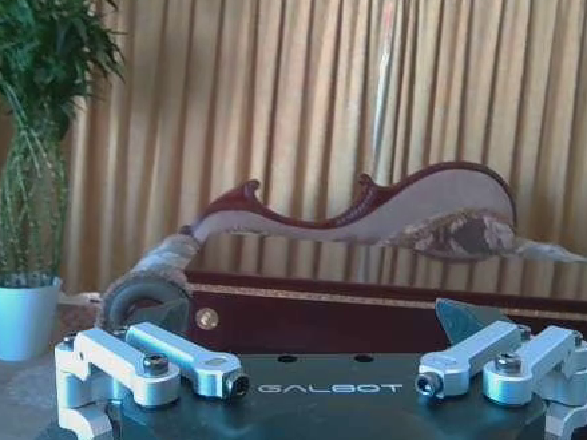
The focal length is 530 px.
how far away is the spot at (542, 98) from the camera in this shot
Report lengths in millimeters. approximately 3224 mm
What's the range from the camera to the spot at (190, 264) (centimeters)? approximately 111.3 cm
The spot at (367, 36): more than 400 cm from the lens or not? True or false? false
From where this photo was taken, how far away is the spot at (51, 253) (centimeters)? approximately 252.8 cm
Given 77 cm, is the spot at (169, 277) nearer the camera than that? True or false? false
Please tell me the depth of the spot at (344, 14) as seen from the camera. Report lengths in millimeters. approximately 3061 mm
